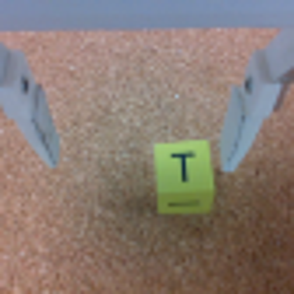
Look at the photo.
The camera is 23 cm above the work surface.
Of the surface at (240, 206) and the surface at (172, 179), the surface at (172, 179) is higher.
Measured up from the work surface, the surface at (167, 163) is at 3 cm.
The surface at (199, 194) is 3 cm above the work surface.
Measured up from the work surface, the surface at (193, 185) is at 3 cm.
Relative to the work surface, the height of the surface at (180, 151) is 3 cm.
